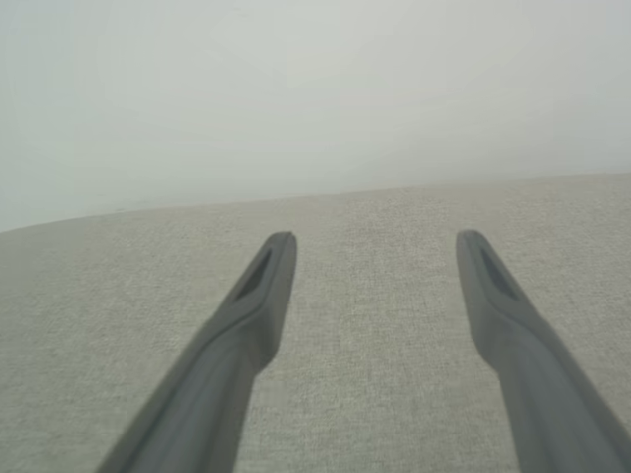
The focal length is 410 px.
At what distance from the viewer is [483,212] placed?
337 mm

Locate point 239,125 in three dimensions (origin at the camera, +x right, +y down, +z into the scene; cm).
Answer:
(-10.2, -15.6, 58.9)

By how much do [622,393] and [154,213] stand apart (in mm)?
424

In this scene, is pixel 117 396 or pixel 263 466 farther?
pixel 117 396

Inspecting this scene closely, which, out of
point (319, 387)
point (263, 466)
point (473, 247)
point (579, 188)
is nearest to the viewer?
point (473, 247)

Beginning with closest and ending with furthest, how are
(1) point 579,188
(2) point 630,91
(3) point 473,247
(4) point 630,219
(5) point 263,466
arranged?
(3) point 473,247 → (5) point 263,466 → (4) point 630,219 → (1) point 579,188 → (2) point 630,91

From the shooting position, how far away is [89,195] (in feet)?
2.249

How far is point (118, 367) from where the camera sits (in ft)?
0.835

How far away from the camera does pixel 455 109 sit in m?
0.535

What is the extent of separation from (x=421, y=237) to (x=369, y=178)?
30.3 cm

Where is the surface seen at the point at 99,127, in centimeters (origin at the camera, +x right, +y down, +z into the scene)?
(-29.6, -15.3, 62.0)

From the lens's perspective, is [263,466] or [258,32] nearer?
[263,466]

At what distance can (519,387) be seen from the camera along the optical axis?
6.4 centimetres

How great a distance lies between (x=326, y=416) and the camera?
203 millimetres

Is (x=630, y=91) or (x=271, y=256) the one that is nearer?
(x=271, y=256)

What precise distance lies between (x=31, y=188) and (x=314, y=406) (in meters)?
0.663

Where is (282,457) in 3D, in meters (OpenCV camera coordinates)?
(-0.014, 0.098, 0.192)

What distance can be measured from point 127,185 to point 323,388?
553 mm

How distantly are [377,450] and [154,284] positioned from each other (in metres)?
0.206

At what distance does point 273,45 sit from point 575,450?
55.4 cm

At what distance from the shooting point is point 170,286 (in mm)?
315

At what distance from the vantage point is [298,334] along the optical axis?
25.1cm

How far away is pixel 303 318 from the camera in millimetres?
261
